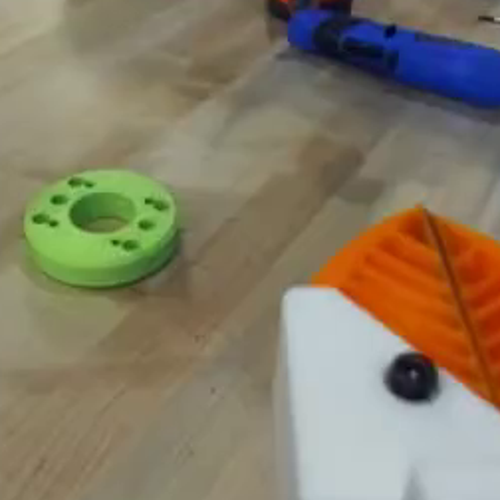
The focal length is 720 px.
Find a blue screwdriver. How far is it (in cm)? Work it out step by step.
Location: (439, 64)
Opposite edges: (412, 88), (427, 34)
Size in pixels = √((427 - 412)² + (88 - 34)²) = 56 px
True size ≈ 4.4 cm
Depth = focal length × true size / size in pixels = 720 × 4.4 / 56 = 56.6 cm
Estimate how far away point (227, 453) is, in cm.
32.2
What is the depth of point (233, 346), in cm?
37.1
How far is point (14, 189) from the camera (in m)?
0.463
